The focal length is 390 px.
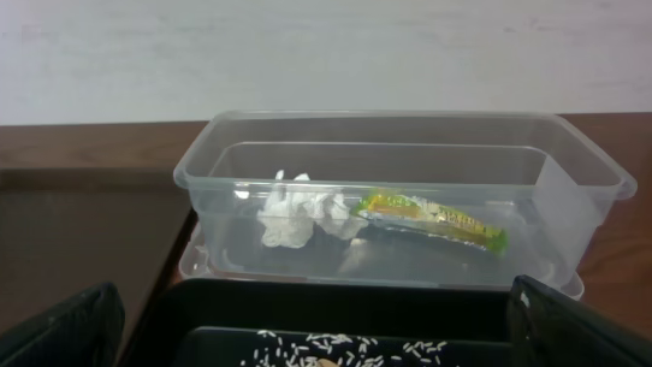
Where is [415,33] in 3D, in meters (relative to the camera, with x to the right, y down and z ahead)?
(0.126, -0.211, 0.547)

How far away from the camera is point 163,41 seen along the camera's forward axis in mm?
544

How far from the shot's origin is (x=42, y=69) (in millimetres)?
559

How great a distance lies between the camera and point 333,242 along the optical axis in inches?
11.98

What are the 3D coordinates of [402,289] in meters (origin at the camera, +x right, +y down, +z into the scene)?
(0.051, 0.071, 0.268)

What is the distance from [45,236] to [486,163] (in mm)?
435

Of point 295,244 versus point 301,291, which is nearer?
point 301,291

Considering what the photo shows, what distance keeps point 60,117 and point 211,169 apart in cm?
43.7

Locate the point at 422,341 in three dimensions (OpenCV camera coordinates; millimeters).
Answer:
(67, 109, 277)

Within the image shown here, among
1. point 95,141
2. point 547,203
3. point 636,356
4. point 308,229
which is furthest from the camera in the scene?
point 95,141

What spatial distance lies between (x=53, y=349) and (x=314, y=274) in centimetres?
25.8

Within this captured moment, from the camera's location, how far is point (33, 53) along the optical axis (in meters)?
0.547

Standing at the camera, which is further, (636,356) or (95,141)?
(95,141)

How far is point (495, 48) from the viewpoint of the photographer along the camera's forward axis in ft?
1.841

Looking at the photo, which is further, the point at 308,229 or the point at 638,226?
the point at 638,226

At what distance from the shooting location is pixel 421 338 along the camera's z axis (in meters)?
0.278

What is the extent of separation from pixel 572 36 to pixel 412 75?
22.5 cm

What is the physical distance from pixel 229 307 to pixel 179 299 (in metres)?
0.035

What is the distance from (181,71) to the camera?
568 millimetres

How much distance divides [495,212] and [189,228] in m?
0.275

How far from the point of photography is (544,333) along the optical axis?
0.079 meters

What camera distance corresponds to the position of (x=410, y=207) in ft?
0.936

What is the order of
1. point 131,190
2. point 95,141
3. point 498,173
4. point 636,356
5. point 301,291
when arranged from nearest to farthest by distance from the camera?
point 636,356
point 301,291
point 498,173
point 131,190
point 95,141
